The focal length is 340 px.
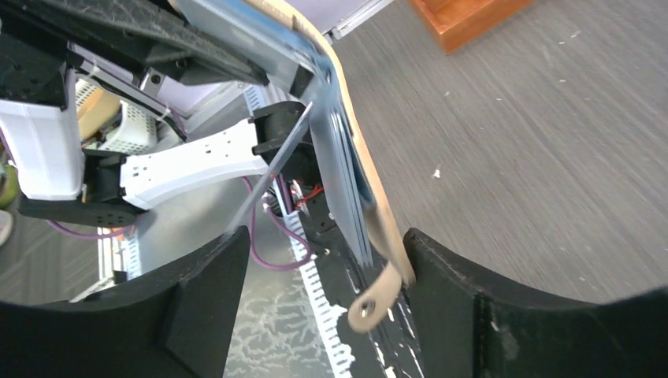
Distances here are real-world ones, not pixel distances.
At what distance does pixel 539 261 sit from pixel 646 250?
0.309ft

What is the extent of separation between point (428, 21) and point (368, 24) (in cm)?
13.3

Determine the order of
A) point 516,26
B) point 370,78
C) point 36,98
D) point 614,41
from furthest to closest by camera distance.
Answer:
point 370,78
point 516,26
point 614,41
point 36,98

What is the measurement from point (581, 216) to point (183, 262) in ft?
1.369

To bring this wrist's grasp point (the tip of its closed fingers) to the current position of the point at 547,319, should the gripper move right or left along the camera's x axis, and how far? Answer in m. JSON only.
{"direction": "right", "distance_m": 0.036}

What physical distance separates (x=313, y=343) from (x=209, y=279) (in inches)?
15.89

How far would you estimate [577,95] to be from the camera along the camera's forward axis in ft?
1.334

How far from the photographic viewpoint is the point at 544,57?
437 millimetres

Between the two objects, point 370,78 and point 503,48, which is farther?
point 370,78

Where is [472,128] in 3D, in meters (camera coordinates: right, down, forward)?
(0.190, -0.086, 0.454)

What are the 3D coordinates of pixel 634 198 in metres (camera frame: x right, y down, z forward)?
(0.319, 0.006, 0.353)

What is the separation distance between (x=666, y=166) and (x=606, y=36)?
175 mm

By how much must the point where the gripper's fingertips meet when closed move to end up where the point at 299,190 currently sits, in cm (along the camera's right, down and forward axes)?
(-4.5, -2.3, 39.2)

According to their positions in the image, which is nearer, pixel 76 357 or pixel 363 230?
pixel 76 357

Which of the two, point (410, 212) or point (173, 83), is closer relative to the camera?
point (410, 212)

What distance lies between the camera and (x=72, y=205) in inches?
16.03

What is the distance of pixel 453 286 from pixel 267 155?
1.150ft

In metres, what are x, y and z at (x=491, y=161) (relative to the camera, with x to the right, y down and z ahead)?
(0.204, -0.041, 0.430)

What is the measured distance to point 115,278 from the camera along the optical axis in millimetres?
665

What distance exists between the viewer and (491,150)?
1.424 feet

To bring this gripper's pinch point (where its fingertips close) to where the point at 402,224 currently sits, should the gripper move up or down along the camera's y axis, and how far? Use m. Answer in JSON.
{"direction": "down", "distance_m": 0.024}

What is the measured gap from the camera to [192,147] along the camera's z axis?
43.7 centimetres

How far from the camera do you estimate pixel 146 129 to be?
74.0 cm

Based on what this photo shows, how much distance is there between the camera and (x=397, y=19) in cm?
56.5

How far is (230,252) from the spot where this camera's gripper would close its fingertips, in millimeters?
42

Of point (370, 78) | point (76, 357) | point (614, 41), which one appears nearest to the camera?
point (76, 357)

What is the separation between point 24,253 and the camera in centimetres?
255.0
